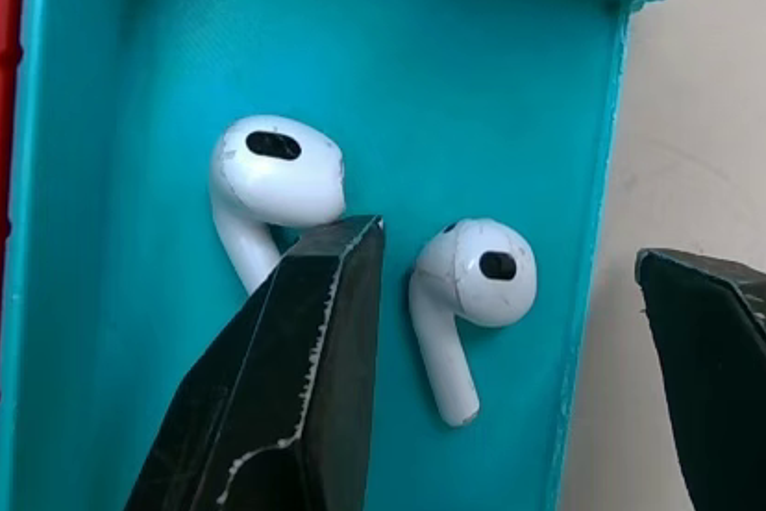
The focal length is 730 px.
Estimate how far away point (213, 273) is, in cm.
10.6
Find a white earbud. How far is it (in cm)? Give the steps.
Location: (276, 174)
Edges: (217, 230), (324, 136)
Apparent span = √((324 - 217)² + (230 - 136)²) = 142 px
Physical span ≈ 2.0 cm
Depth = focal length × physical span / apparent span = 730 × 2.0 / 142 = 10.3 cm
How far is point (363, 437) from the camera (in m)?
0.089
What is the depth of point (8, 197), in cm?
7.9
